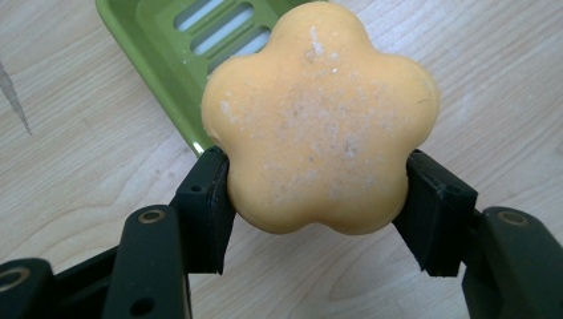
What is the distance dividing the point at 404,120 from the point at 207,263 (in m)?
0.061

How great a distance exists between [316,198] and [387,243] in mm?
111

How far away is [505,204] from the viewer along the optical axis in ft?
0.516

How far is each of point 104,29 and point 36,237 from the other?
5.40 inches

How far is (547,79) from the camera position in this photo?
15.7cm

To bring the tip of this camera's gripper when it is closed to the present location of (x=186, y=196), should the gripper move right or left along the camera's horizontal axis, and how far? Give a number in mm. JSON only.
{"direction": "left", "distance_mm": 32}

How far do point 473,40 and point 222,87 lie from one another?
6.20 inches

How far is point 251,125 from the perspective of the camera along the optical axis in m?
0.072

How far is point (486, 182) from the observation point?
15.9cm

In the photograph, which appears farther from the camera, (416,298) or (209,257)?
(416,298)

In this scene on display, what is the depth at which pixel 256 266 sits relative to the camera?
16.8cm

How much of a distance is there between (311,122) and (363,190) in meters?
0.021

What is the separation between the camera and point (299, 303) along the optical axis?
0.166 m

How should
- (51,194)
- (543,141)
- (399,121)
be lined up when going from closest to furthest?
1. (399,121)
2. (543,141)
3. (51,194)

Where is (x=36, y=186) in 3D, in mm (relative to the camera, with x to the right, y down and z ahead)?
(-155, 17, 180)

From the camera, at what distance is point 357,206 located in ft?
0.237

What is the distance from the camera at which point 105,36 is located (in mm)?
178

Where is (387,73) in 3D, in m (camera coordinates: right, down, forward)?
(0.026, -0.021, 0.070)

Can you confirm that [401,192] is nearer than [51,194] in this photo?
Yes

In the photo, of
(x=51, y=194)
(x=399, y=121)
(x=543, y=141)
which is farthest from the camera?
(x=51, y=194)

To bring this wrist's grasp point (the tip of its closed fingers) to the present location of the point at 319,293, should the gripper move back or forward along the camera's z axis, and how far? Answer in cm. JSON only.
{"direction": "forward", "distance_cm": 5.2}

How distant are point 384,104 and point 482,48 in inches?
5.32

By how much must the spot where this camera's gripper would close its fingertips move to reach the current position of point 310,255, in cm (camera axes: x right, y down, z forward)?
(0.7, 4.8, 5.2)

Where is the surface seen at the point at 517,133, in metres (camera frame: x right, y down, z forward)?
(0.130, -0.014, 0.157)

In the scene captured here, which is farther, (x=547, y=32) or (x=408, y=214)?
(x=547, y=32)

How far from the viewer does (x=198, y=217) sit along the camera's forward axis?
0.231 feet

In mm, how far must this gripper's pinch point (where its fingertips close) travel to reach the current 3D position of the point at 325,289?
86
